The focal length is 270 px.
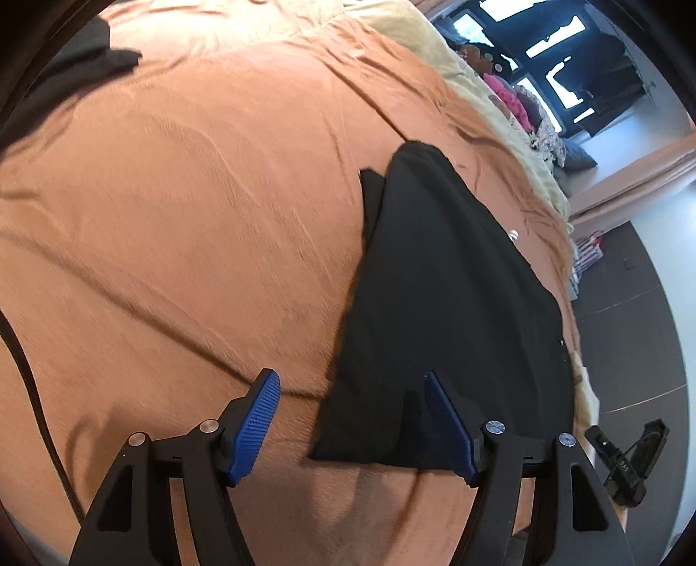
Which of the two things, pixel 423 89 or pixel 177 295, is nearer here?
pixel 177 295

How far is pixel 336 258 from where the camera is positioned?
0.542ft

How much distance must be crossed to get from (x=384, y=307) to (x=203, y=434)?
12.3 cm

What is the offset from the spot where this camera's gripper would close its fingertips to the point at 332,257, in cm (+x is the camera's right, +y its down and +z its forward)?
(-0.9, -6.2, 3.3)

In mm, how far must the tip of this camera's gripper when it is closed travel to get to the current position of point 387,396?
29

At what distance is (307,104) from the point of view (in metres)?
0.220

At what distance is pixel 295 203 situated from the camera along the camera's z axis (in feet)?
0.530

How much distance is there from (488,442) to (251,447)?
0.242 ft

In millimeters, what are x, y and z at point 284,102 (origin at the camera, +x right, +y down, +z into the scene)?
(-61, -192, 200)

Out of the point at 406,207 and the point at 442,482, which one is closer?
the point at 442,482

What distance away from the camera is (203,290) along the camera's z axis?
10.7 centimetres

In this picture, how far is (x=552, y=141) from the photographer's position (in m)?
1.142

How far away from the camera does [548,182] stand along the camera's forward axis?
861 millimetres

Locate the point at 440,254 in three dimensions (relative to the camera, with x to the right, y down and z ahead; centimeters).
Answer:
(7.4, -3.9, 20.6)

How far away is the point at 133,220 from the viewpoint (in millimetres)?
92

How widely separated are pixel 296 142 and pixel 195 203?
0.111m

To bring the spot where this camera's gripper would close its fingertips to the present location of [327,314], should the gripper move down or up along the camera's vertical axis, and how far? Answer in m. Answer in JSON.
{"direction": "up", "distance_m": 0.028}

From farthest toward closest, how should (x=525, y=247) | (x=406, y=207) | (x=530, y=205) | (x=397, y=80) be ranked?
(x=530, y=205)
(x=525, y=247)
(x=397, y=80)
(x=406, y=207)

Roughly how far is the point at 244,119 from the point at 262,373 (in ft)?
0.614

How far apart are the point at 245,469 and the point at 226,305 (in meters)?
0.071

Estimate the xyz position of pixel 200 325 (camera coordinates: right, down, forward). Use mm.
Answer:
(-62, 10, 100)

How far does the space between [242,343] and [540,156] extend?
1.952 metres

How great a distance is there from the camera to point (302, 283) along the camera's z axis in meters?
0.144

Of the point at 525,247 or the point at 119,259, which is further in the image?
the point at 525,247

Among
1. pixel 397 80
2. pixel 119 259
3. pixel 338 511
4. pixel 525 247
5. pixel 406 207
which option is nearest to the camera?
pixel 119 259

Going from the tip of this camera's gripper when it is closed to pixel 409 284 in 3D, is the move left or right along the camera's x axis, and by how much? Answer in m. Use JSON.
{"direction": "right", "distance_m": 0.042}

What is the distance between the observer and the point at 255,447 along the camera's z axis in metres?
0.077
